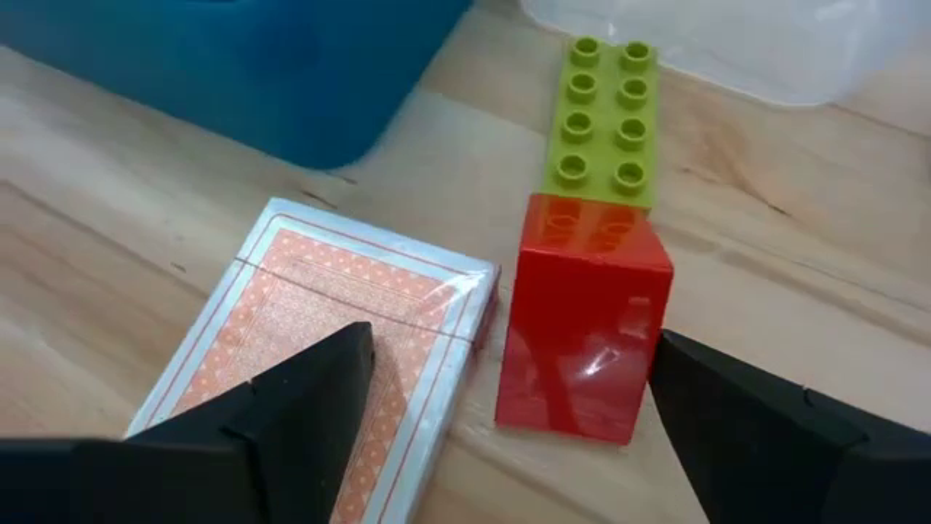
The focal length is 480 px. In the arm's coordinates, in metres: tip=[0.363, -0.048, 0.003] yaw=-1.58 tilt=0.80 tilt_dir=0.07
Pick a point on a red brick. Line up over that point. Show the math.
Red brick: at (585, 338)
Where the gripper would land: (512, 344)
Gap right in the image ≈ 0.015 m
Gap up in the image ≈ -0.002 m
Image right, in the arm's axes = (cos(yaw), sin(yaw)) = (cos(-1.58), sin(-1.58)) = (-0.009, -1.000)
Image up, in the arm's axes = (-sin(yaw), cos(yaw)) = (1.000, -0.009)
Move = gap right × image right + gap up × image up = 0.015 × (-0.009, -1.000) + (-0.002) × (1.000, -0.009) = (-0.002, -0.015) m
Goal = tip + move = (0.363, -0.048) + (-0.002, -0.015) = (0.361, -0.063) m
Length of the move = √((-0.002)² + (-0.015)²) = 0.015 m
Lined up already (within 0.02 m)? 0.015 < 0.02, so yes
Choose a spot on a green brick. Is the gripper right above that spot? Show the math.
Green brick: at (602, 120)
Where the gripper would land: (512, 344)
Gap right in the image ≈ 0.032 m
Gap up in the image ≈ 0.075 m
Image right, in the arm's axes = (cos(yaw), sin(yaw)) = (cos(-1.58), sin(-1.58)) = (-0.009, -1.000)
Image up, in the arm's axes = (-sin(yaw), cos(yaw)) = (1.000, -0.009)
Move = gap right × image right + gap up × image up = 0.032 × (-0.009, -1.000) + 0.075 × (1.000, -0.009) = (0.075, -0.033) m
Goal = tip + move = (0.363, -0.048) + (0.075, -0.033) = (0.438, -0.081) m
Length of the move = √(0.075² + (-0.033)²) = 0.082 m
Lined up (within 0.02 m)? 0.082 ≥ 0.02, so no
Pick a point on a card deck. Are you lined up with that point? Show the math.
Card deck: at (309, 299)
Where the gripper would land: (512, 344)
Gap right in the image ≈ -0.049 m
Gap up in the image ≈ 0.012 m
Image right, in the arm's axes = (cos(yaw), sin(yaw)) = (cos(-1.58), sin(-1.58)) = (-0.009, -1.000)
Image up, in the arm's axes = (-sin(yaw), cos(yaw)) = (1.000, -0.009)
Move = gap right × image right + gap up × image up = -0.049 × (-0.009, -1.000) + 0.012 × (1.000, -0.009) = (0.012, 0.049) m
Goal = tip + move = (0.363, -0.048) + (0.012, 0.049) = (0.375, 0.001) m
Length of the move = √(0.012² + 0.049²) = 0.050 m
Lined up (within 0.02 m)? 0.050 ≥ 0.02, so no
